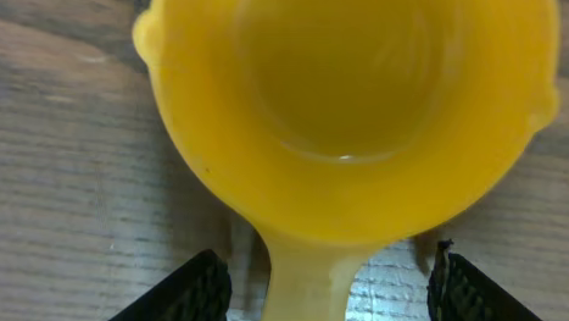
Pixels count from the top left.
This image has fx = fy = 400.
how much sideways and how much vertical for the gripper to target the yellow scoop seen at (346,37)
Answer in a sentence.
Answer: The horizontal and vertical correction to target the yellow scoop is 0.4 cm to the right and 5.3 cm up.
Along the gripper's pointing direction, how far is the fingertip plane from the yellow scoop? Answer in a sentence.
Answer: Along where the gripper points, the separation between its tips and the yellow scoop is 2.1 cm.
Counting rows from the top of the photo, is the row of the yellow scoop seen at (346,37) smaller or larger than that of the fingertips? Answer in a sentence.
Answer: The row number is smaller for the yellow scoop seen at (346,37).
